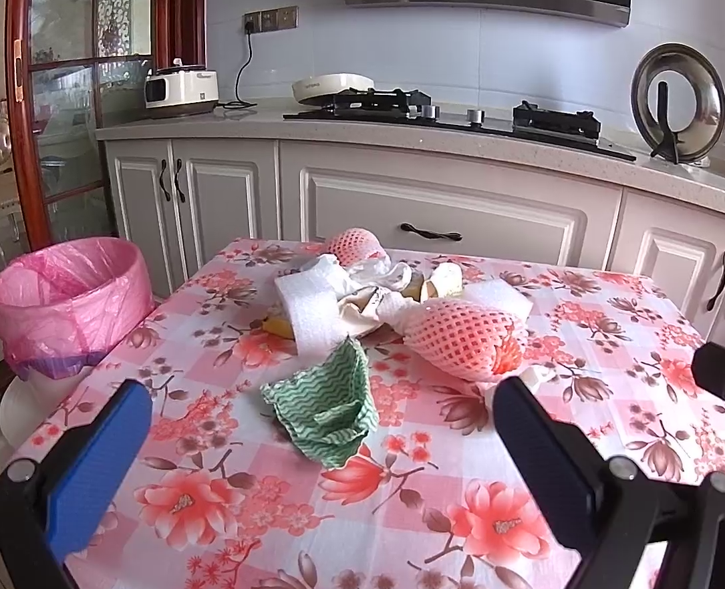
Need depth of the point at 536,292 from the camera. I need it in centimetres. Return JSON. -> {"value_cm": 59.1}
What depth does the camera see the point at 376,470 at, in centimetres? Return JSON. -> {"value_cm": 31.4}
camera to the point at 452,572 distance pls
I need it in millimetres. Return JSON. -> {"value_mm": 232}
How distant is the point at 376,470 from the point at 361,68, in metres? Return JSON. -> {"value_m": 1.326}
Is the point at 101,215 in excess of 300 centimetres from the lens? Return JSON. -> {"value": false}
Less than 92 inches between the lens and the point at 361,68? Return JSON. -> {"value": true}
